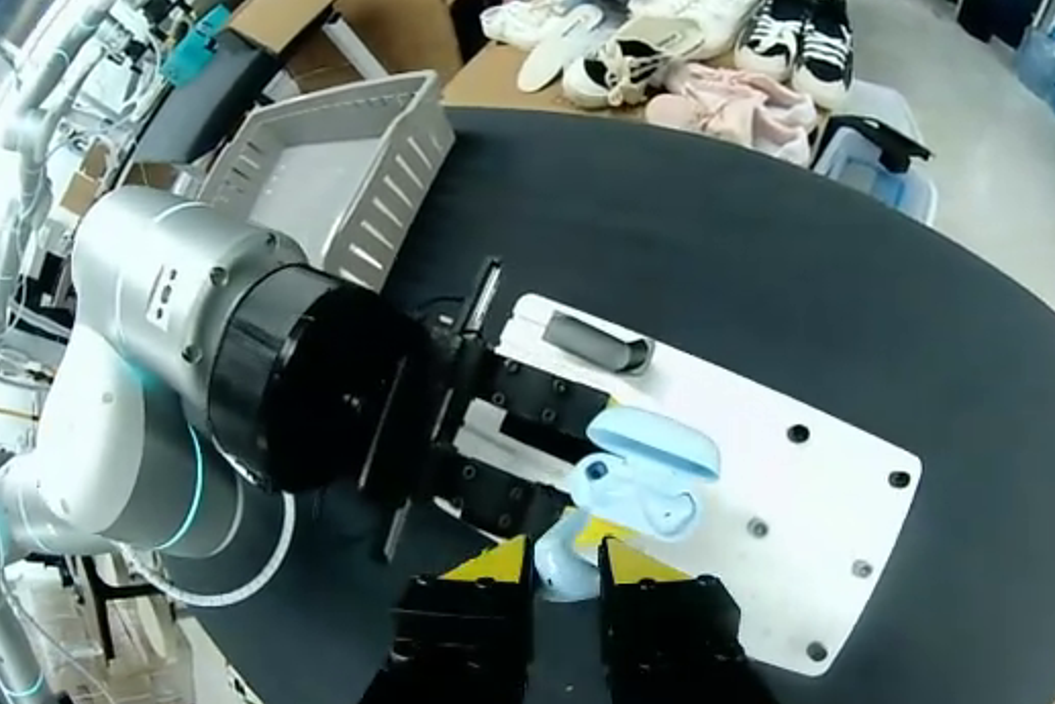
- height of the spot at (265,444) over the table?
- approx. 193mm
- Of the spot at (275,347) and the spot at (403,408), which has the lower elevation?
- the spot at (403,408)
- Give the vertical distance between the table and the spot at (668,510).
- approx. 115mm
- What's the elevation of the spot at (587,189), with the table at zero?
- approx. 0mm
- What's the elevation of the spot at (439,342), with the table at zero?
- approx. 131mm
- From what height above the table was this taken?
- approx. 270mm
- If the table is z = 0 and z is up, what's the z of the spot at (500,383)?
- approx. 117mm
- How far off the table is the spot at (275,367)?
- approx. 198mm
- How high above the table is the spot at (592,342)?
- approx. 34mm
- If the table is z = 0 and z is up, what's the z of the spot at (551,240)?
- approx. 0mm
